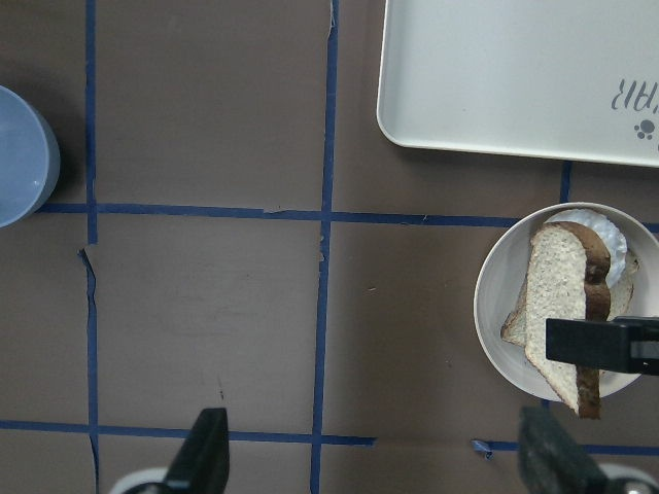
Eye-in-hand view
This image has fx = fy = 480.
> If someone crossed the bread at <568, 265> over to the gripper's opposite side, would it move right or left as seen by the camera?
Left
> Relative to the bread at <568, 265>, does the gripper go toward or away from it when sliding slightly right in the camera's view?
Toward
